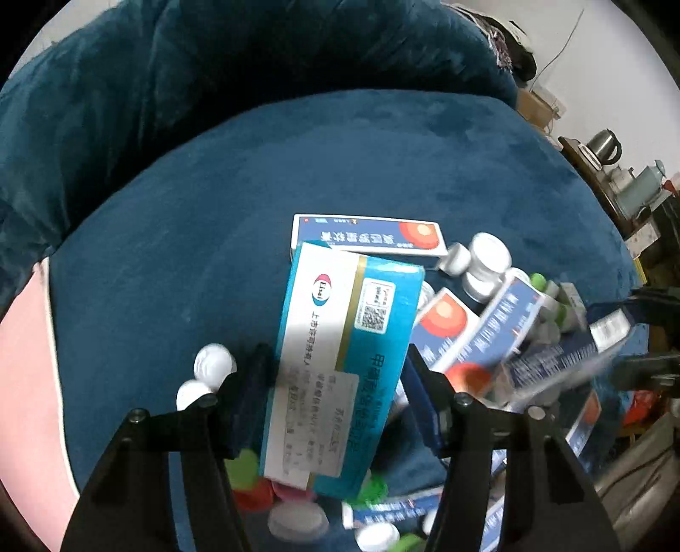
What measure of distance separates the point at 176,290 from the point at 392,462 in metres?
0.221

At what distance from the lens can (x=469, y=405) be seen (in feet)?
0.233

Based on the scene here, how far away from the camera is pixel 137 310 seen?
18.0cm

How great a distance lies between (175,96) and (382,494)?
43.3cm

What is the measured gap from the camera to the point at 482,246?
0.208m

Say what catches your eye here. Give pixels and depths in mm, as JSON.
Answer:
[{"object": "blue velvet cushion", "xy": [213, 212], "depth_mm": 230}]

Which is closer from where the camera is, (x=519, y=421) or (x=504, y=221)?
(x=519, y=421)

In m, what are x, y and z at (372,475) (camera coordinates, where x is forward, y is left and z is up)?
(0.141, -0.023, -0.132)

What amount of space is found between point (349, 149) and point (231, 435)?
1.017ft

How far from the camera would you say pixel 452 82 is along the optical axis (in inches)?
14.36

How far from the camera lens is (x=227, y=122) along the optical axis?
0.292 m

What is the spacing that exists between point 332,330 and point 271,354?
28mm

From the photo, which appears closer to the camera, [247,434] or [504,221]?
[247,434]

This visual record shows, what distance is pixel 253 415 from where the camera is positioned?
0.080m

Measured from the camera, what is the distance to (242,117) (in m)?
0.298

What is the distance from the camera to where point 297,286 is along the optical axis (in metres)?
0.102

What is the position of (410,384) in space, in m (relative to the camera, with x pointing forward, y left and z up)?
(0.095, -0.028, -0.040)

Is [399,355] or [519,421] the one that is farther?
[399,355]
